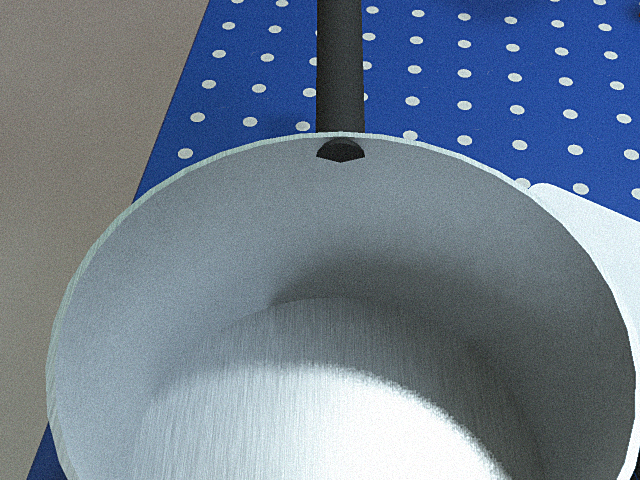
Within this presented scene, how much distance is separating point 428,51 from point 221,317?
0.905 ft

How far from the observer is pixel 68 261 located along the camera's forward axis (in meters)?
1.540

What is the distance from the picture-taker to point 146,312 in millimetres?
337

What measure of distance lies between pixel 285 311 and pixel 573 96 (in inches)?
10.44

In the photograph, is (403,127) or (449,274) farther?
(403,127)

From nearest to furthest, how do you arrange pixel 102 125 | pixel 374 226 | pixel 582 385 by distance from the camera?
1. pixel 582 385
2. pixel 374 226
3. pixel 102 125

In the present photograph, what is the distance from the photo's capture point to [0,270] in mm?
1523

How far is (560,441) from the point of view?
0.330m

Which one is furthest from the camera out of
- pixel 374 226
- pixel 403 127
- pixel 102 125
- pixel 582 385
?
pixel 102 125

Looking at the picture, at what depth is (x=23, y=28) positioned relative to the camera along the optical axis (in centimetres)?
205.4

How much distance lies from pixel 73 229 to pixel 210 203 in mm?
1344

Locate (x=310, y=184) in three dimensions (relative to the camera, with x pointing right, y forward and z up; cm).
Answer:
(-0.4, 34.8, 2.5)

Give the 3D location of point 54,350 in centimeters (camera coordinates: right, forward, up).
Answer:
(-8.9, 25.8, -3.7)

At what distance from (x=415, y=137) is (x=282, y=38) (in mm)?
140

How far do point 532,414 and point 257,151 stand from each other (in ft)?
0.576

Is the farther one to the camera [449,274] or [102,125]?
[102,125]

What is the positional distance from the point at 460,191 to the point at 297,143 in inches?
2.86

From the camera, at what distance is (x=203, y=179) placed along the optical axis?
0.321 metres

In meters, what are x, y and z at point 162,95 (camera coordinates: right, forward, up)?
(-0.382, 1.878, 0.351)

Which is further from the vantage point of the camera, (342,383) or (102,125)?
(102,125)

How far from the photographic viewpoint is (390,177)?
13.46 inches

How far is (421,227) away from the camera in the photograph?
358 millimetres

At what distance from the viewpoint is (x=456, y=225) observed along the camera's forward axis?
1.134 ft
